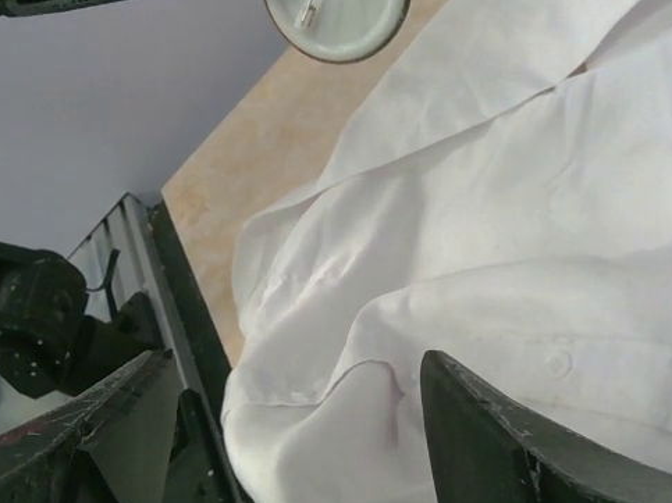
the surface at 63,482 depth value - 7.8 cm
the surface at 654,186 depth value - 28.8 cm
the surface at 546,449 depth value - 8.6 cm
